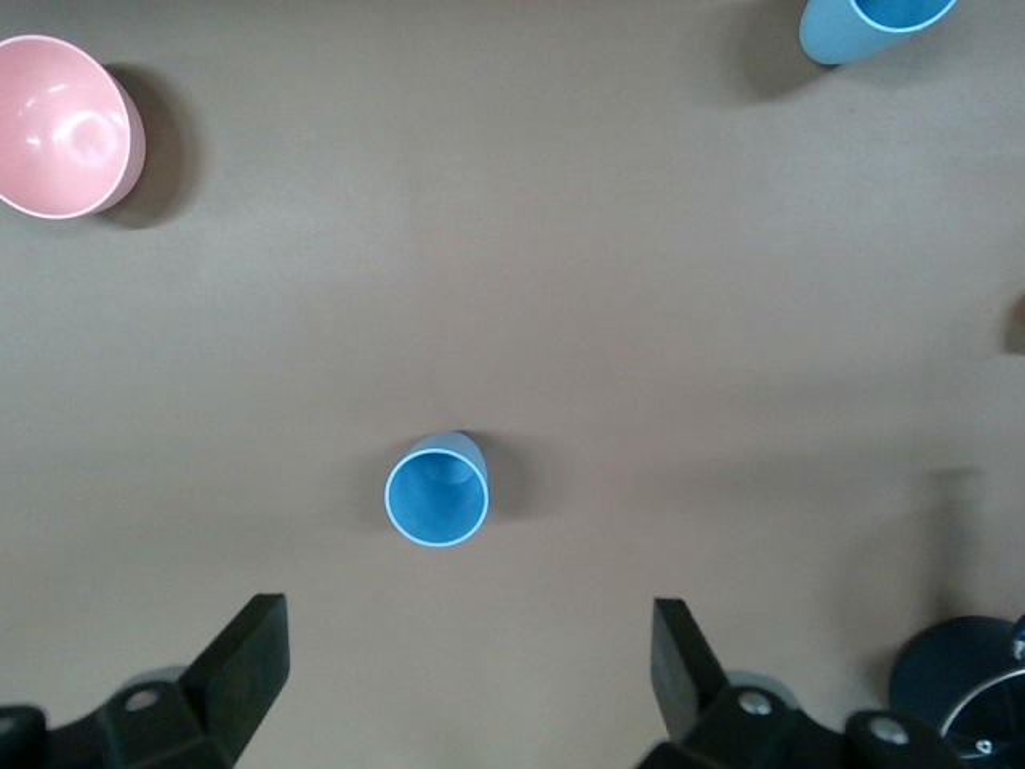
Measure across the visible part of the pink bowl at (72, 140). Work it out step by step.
Physical size ≈ 13.2 cm
Opposite edges: (72, 45), (72, 217)
Size in the image = 217 - 45 = 172 px
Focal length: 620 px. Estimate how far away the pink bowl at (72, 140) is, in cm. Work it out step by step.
Distance from the camera = focal length · physical size / size in the image = 620 · 13.2 / 172 = 47.6 cm
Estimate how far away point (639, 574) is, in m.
0.584
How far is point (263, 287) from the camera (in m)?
0.550
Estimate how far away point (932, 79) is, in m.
0.501
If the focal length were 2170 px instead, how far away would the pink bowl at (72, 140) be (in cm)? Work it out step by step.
Distance from the camera = focal length · physical size / size in the image = 2170 · 13.2 / 172 = 166.5 cm
